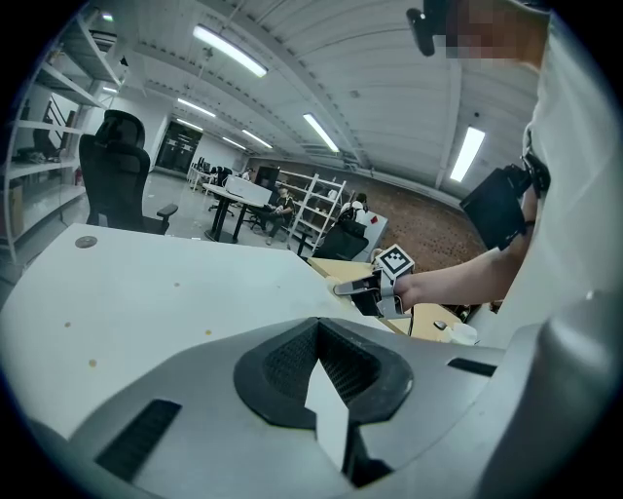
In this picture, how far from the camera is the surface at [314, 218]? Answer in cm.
418.6cm
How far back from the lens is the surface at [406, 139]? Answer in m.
2.070m
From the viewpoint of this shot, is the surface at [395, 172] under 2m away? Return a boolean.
False
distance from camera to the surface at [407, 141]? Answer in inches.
83.0in
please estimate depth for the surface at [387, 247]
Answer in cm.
340.1cm
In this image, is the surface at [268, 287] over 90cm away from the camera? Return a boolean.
False
